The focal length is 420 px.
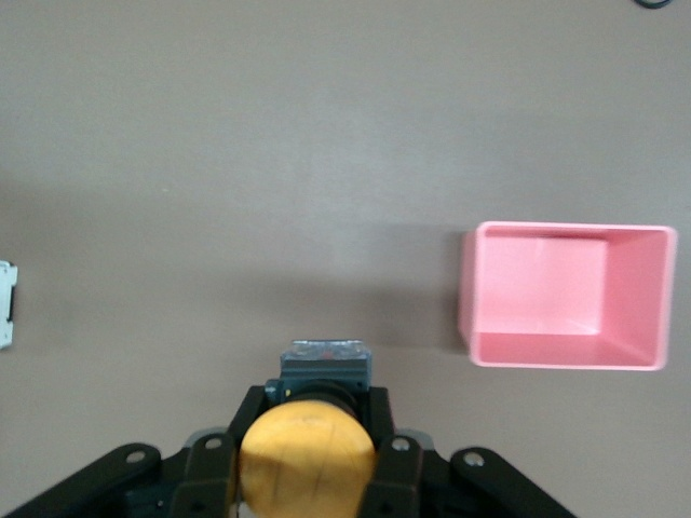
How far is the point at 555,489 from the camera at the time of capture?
0.393 metres

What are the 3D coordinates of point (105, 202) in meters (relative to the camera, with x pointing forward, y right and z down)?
(0.376, -0.220, -0.053)

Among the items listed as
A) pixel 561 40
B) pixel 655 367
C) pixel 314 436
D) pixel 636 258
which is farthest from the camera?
pixel 561 40

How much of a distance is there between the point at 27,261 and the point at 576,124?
1.677 ft

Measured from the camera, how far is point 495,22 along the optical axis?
360 mm

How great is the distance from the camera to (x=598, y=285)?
0.376 meters

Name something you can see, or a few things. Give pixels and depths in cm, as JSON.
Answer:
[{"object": "yellow button", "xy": [308, 458], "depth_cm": 11.4}]

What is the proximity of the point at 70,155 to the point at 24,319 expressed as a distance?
0.159 metres

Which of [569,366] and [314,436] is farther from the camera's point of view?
[569,366]

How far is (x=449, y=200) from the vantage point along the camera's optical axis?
0.373 metres

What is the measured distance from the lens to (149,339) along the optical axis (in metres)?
0.385

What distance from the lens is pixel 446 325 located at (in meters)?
0.382

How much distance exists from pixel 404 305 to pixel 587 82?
0.255 meters

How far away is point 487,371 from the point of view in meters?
0.385

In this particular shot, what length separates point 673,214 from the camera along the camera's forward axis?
1.221 ft

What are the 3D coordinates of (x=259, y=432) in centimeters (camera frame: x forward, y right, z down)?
(11.7, -2.5, 4.8)

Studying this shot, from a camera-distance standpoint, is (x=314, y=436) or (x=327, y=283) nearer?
(x=314, y=436)

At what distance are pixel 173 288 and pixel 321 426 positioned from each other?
30.7 cm
